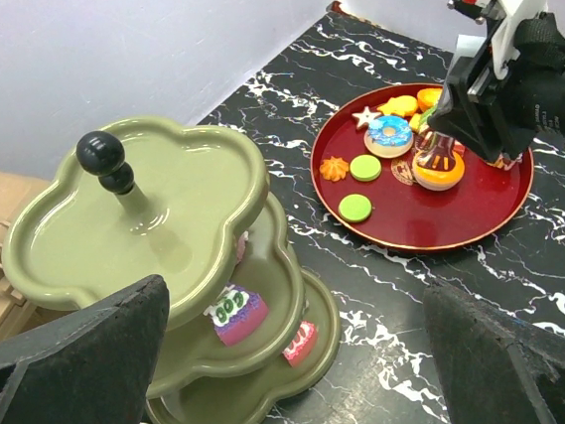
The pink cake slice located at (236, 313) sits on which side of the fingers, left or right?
Left.
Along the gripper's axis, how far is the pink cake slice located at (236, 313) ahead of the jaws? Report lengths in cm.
About 9.8 centimeters.
